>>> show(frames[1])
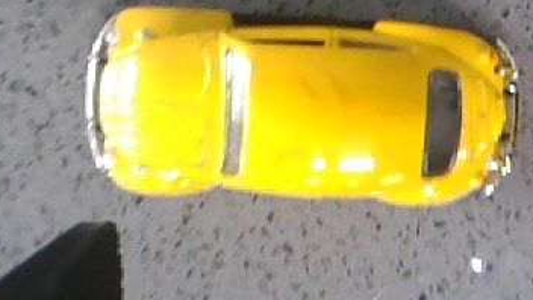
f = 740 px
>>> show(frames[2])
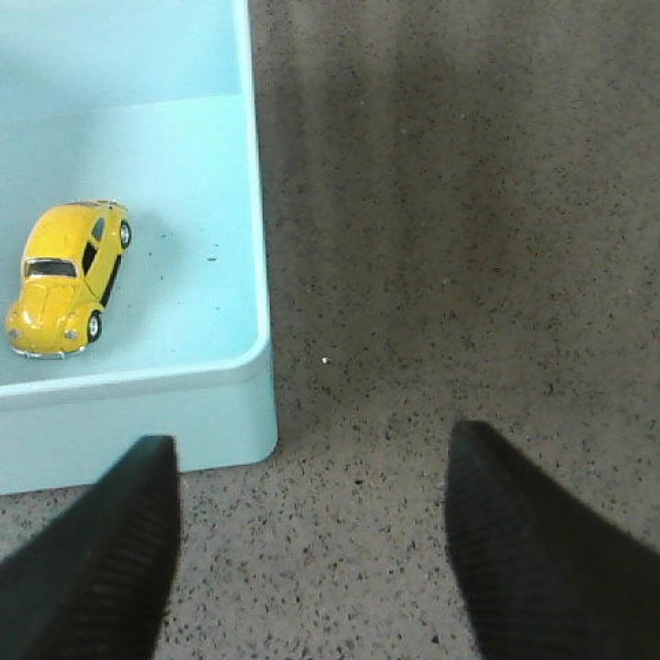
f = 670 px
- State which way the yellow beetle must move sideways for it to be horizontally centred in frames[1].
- left
